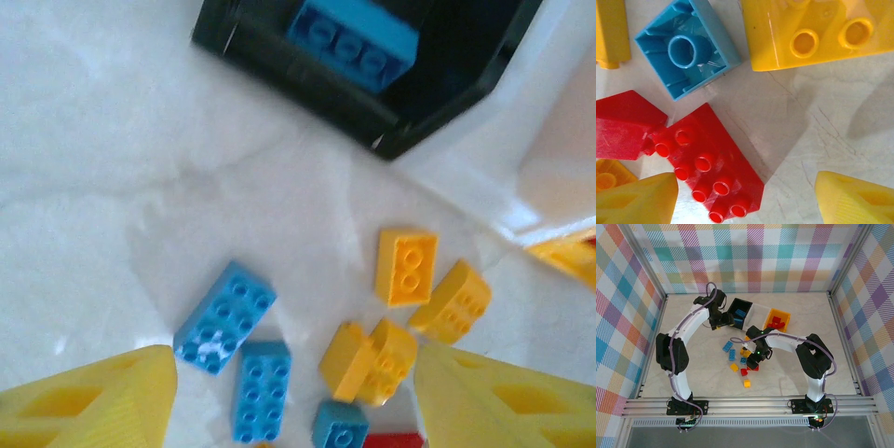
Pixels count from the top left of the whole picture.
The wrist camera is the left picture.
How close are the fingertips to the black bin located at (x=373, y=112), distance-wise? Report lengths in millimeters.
133 mm
